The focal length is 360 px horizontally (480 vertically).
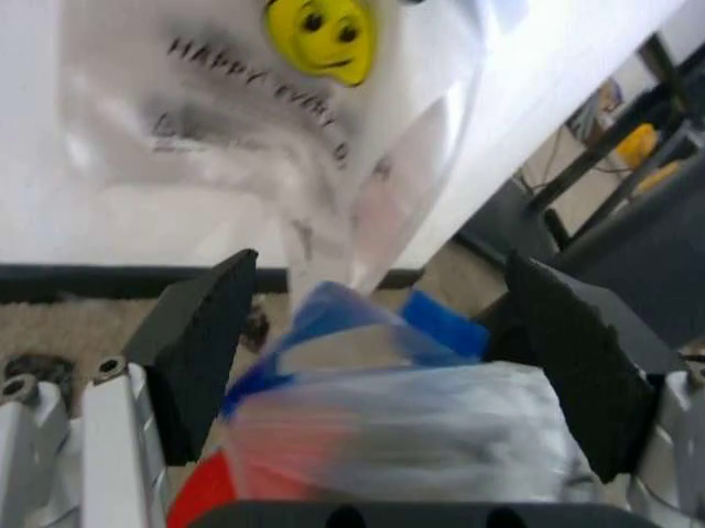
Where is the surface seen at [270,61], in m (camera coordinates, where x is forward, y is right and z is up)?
(0.294, -0.067, 0.128)

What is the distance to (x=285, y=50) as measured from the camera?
28.8 centimetres

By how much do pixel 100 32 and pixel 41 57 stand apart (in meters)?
0.046

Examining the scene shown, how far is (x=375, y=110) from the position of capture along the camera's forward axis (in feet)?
0.773

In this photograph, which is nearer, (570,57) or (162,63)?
(162,63)

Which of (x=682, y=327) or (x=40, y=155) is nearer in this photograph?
(x=40, y=155)

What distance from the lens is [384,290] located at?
31.13 inches

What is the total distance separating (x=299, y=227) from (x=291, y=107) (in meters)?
0.086

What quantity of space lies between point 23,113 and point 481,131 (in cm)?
51.2

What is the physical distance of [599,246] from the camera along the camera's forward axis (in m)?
0.691

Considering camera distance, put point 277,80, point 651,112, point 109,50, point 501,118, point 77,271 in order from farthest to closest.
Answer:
1. point 651,112
2. point 501,118
3. point 77,271
4. point 277,80
5. point 109,50

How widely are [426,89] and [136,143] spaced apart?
0.243 m

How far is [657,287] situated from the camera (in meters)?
0.628

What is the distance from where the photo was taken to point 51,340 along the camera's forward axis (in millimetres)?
393

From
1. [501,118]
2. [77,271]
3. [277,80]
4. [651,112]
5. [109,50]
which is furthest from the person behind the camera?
[651,112]

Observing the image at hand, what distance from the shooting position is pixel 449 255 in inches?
41.57

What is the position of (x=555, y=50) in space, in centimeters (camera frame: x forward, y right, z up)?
(46.2, 26.6, 21.3)

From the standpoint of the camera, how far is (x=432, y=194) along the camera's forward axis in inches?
13.50

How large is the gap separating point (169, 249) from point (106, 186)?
0.110 m

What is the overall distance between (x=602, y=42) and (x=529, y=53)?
0.442 feet

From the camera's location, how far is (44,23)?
0.231 m

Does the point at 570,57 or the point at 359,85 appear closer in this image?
the point at 359,85

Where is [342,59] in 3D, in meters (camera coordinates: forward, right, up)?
(0.307, -0.008, 0.134)
